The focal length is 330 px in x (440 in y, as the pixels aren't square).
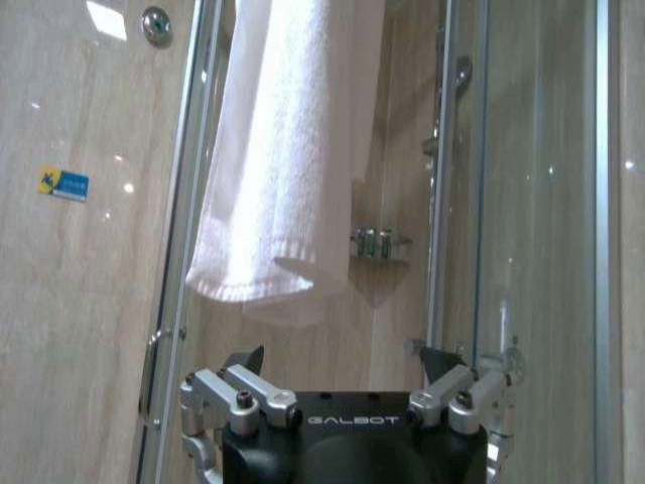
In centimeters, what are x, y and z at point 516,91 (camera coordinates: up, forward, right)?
(31.5, 89.9, 52.1)

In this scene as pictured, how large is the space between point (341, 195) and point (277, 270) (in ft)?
0.40

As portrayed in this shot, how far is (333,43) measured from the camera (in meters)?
0.39

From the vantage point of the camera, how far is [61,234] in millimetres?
1000

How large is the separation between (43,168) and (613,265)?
1.48 m

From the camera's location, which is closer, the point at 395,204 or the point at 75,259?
the point at 75,259

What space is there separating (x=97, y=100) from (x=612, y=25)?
4.667ft

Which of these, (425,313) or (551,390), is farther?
(425,313)

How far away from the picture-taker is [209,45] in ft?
2.58

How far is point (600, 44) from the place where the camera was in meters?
0.75

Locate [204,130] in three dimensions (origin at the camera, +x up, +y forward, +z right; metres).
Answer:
(0.198, 0.758, -0.282)

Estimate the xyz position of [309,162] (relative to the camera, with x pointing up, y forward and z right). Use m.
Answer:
(0.068, 0.366, -0.018)

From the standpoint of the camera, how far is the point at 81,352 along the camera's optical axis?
1.00 m

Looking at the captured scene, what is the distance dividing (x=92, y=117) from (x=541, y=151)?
4.246ft

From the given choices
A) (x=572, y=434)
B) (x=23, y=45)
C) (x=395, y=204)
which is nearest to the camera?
(x=572, y=434)

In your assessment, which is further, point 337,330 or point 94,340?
point 337,330

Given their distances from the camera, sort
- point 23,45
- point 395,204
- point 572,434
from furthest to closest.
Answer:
point 395,204 → point 23,45 → point 572,434

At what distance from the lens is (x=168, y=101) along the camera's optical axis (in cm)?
115.3

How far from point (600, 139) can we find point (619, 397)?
15.33 inches

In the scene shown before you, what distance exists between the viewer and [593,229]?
2.308ft

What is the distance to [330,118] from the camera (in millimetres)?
378

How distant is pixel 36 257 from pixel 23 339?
179mm

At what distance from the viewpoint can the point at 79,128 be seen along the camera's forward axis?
1.04 metres
